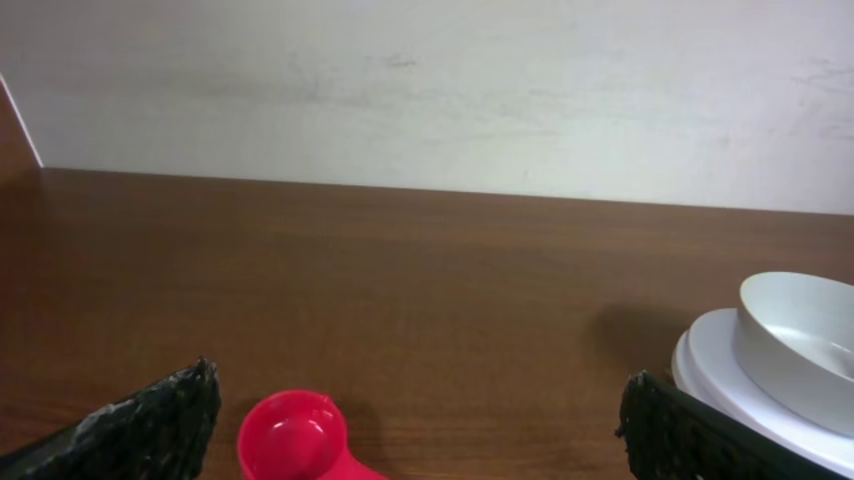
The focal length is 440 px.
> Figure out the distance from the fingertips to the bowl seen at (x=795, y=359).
About 25.9 cm.
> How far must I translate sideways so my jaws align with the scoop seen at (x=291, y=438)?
Left: 8.1 cm.
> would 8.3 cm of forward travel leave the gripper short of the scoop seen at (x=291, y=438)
Yes.
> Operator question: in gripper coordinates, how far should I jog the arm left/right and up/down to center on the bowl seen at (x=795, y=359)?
Right: 21.0 cm, down: 9.5 cm.
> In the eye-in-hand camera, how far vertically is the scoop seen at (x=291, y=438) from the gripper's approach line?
Down: 14.8 cm.
